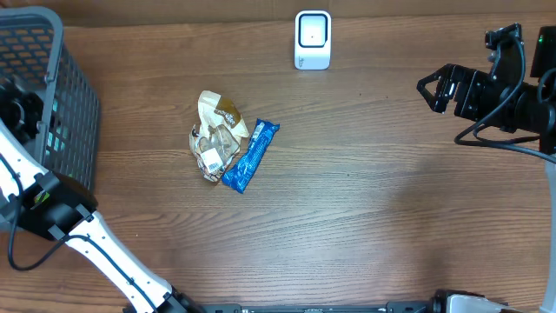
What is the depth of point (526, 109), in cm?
47.9
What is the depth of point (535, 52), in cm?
47.2
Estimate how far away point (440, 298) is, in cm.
70.2
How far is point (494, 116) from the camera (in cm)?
52.5
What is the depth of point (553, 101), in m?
0.416
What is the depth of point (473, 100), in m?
0.542
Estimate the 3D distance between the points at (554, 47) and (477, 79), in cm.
9.9
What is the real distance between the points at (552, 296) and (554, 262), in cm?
3.4
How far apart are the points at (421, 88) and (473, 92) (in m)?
0.085
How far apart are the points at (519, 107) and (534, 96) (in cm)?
1.9
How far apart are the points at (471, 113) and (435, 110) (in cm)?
4.7
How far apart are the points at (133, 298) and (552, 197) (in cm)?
62.6
